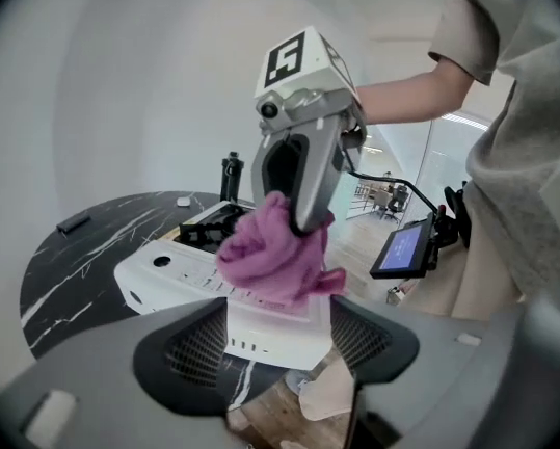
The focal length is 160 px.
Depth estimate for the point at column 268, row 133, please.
Approx. 6.4 in
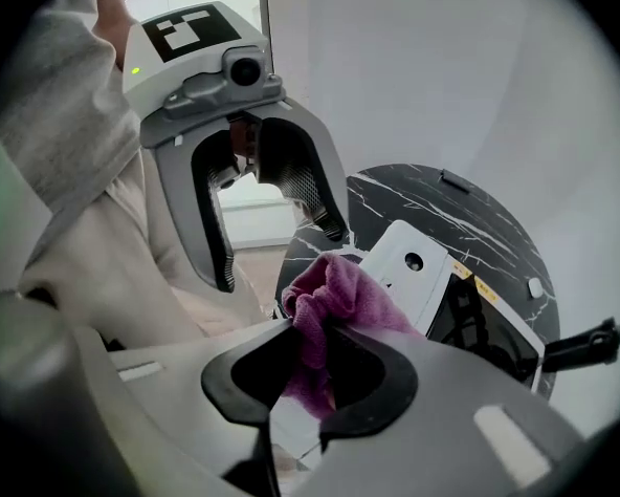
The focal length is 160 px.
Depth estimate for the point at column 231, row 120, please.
Approx. 3.2 in
